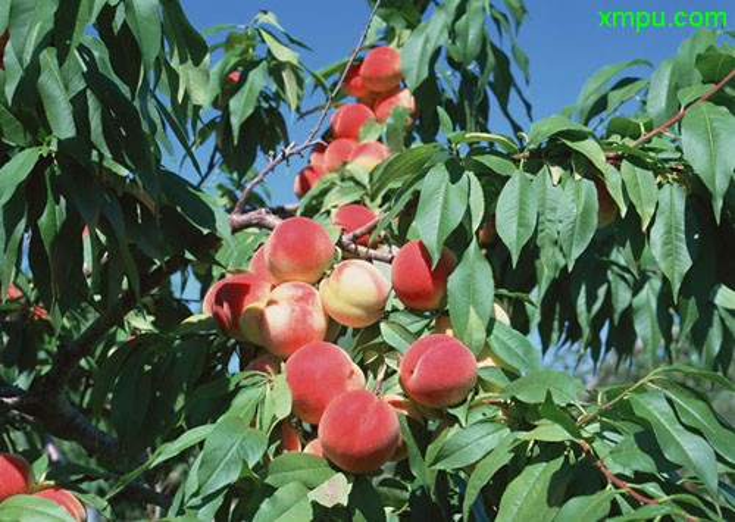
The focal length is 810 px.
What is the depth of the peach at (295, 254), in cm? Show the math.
Edges: (264, 250), (335, 250)
Actual size ≈ 10.4 cm
Size in the image = 335 - 264 = 71 px
Distance from the camera = focal length · actual size / size in the image = 810 · 10.4 / 71 = 118.6 cm
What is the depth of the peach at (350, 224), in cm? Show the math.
Edges: (335, 211), (371, 222)
Actual size ≈ 6.7 cm
Size in the image = √((371 - 335)² + (222 - 211)²) = 38 px
Distance from the camera = focal length · actual size / size in the image = 810 · 6.7 / 38 = 142.8 cm
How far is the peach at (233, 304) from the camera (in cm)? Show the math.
Edges: (251, 273), (226, 334)
Actual size ≈ 9.6 cm
Size in the image = √((251 - 226)² + (334 - 273)²) = 66 px
Distance from the camera = focal length · actual size / size in the image = 810 · 9.6 / 66 = 117.8 cm
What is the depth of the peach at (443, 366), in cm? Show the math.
Edges: (399, 371), (477, 371)
Actual size ≈ 9.4 cm
Size in the image = 477 - 399 = 78 px
Distance from the camera = focal length · actual size / size in the image = 810 · 9.4 / 78 = 97.6 cm
